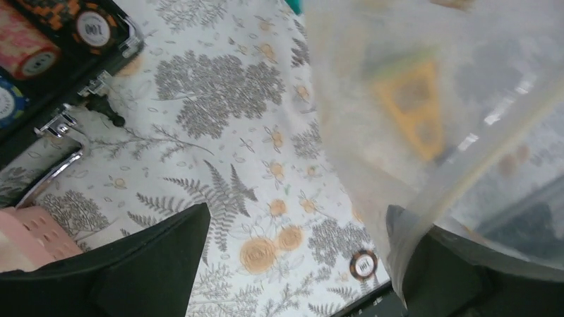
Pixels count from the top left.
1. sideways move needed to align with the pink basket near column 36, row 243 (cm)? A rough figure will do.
left by 18 centimeters
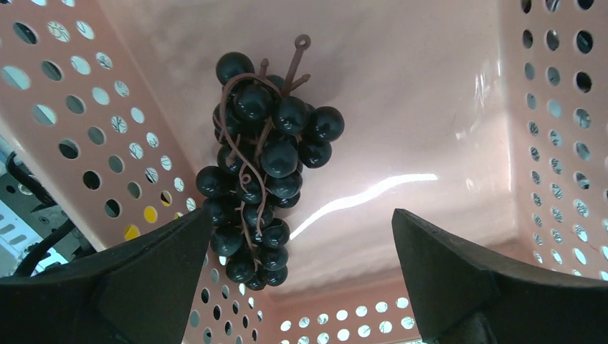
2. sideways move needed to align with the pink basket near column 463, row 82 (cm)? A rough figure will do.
right by 9 centimeters
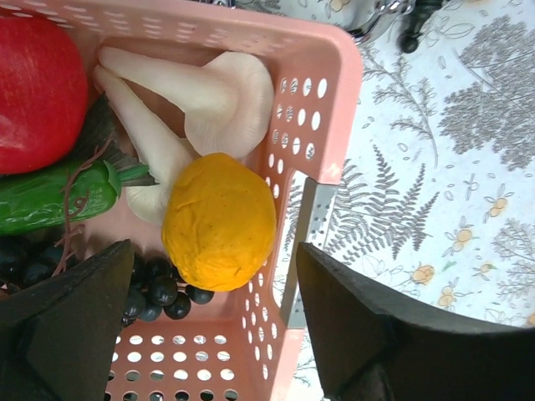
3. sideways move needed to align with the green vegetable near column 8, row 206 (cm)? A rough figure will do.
left by 10 centimeters
